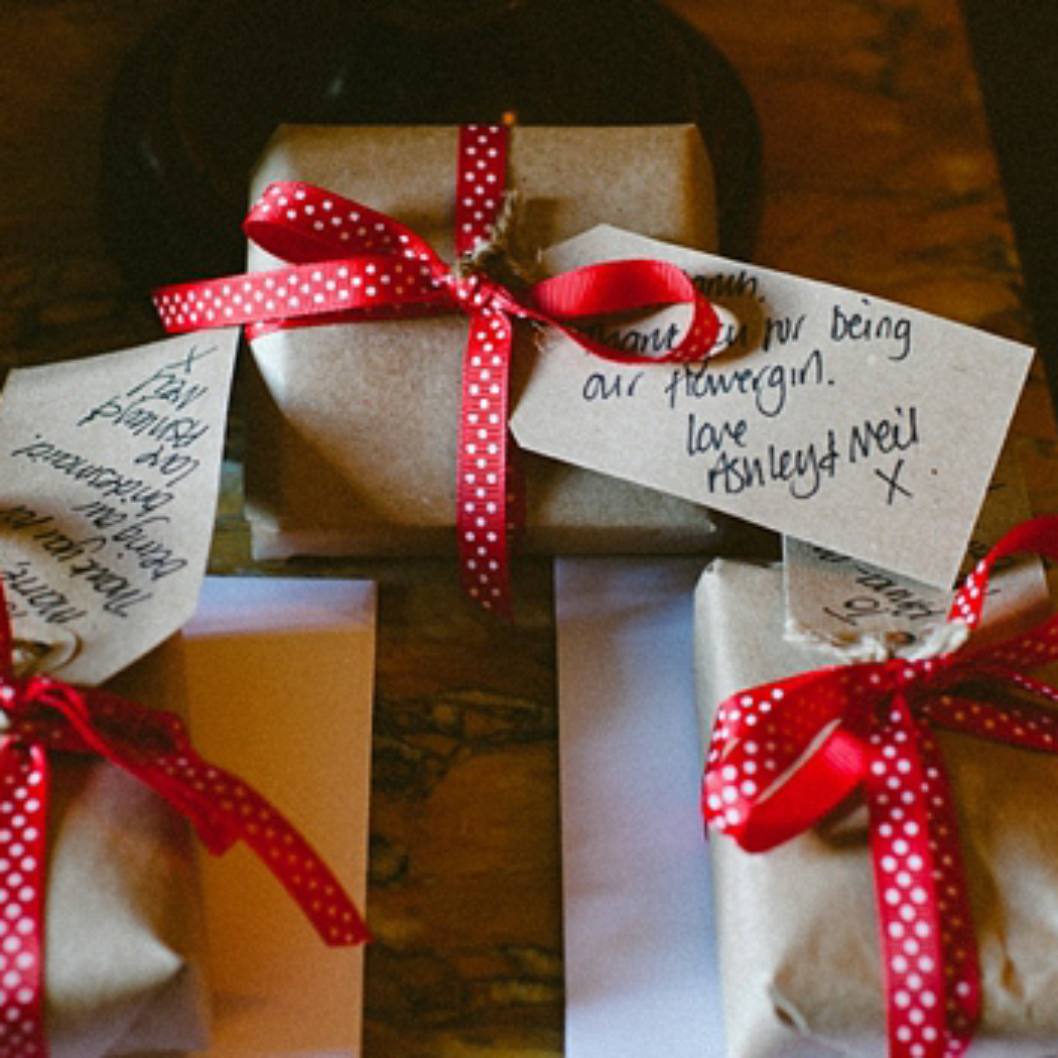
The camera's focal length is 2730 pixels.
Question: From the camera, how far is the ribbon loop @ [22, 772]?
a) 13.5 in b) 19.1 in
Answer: b) 19.1 in

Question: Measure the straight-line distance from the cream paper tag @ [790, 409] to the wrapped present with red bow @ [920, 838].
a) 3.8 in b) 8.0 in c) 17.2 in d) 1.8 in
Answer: a) 3.8 in

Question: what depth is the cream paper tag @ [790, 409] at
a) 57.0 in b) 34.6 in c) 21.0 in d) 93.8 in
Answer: c) 21.0 in

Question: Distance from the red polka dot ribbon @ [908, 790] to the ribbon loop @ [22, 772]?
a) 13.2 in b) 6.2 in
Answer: b) 6.2 in

